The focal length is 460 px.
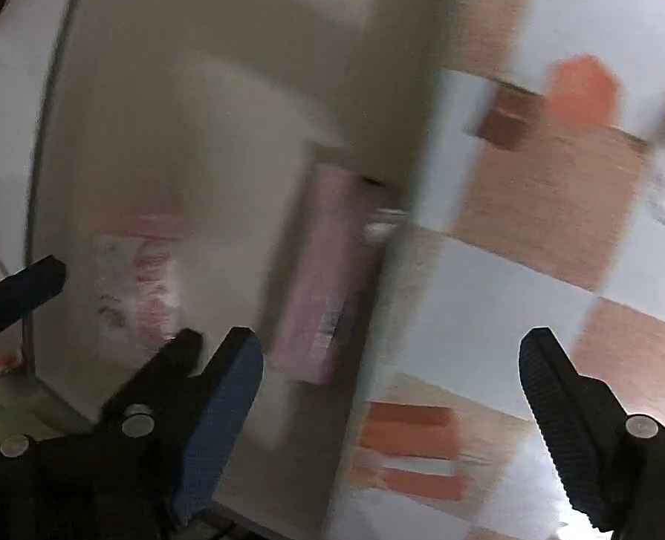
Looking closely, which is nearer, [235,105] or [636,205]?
[636,205]

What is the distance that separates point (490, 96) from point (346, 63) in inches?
2.59

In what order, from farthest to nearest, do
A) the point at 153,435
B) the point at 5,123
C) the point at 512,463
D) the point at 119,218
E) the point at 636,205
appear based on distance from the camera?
the point at 5,123, the point at 119,218, the point at 512,463, the point at 636,205, the point at 153,435

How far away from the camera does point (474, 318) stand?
192 millimetres

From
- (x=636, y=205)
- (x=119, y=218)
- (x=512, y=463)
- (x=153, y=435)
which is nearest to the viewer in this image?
(x=153, y=435)

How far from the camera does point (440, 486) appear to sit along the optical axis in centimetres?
21.1

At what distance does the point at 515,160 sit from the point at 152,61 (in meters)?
0.205

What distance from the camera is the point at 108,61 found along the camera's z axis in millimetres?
248

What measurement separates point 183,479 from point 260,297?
0.157 m

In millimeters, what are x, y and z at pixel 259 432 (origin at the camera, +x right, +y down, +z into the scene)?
(-42, 90, 242)

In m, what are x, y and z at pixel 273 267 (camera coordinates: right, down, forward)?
(-0.029, -0.001, 0.220)

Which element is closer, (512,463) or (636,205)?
(636,205)

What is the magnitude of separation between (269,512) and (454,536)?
0.365 feet

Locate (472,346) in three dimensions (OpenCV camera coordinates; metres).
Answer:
(0.061, 0.035, 0.194)

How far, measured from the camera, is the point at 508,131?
0.173 metres

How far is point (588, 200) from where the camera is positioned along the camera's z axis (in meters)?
0.165

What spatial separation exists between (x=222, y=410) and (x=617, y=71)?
0.188 metres

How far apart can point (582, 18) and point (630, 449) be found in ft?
0.563

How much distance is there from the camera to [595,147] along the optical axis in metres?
0.160

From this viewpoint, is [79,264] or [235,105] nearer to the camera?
[235,105]

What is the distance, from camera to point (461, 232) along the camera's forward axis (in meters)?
0.188

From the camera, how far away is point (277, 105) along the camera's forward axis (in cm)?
20.6

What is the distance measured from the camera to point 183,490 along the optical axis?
0.231 ft
